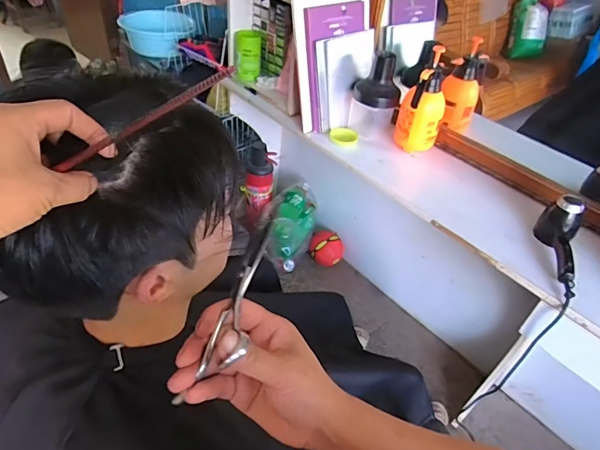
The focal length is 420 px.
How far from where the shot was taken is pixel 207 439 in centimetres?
44.6

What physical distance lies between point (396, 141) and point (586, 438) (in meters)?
1.13

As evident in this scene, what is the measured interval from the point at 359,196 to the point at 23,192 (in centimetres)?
163.9

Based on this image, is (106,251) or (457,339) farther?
(457,339)

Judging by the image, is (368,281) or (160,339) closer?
(160,339)

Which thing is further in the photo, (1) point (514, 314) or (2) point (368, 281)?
(2) point (368, 281)

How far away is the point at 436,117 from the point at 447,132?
118 mm

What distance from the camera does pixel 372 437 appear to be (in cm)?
29.9

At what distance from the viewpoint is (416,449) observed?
0.995 ft

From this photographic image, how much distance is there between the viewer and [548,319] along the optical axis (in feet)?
3.05

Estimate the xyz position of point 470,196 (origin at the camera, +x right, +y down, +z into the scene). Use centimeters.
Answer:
(47.8, -7.8, 115.6)

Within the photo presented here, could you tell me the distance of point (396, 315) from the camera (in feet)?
5.66

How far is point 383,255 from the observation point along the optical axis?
1.79 meters

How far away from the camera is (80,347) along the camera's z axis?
1.396 ft

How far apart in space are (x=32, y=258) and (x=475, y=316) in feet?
4.85

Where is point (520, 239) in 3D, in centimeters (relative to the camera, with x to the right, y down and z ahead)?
(56.7, 3.8, 106.0)

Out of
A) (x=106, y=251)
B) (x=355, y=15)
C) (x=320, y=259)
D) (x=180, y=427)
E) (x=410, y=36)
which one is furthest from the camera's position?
(x=320, y=259)

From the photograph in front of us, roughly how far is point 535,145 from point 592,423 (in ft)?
3.04

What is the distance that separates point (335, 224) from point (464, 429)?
1001 millimetres

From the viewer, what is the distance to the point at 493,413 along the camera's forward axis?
1.43 meters

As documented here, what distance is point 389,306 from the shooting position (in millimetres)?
1766

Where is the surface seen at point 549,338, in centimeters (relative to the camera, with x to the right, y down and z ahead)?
(57.5, 26.2, 94.9)

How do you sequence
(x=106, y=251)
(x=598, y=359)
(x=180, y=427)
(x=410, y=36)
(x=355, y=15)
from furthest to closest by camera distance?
(x=410, y=36)
(x=355, y=15)
(x=598, y=359)
(x=180, y=427)
(x=106, y=251)
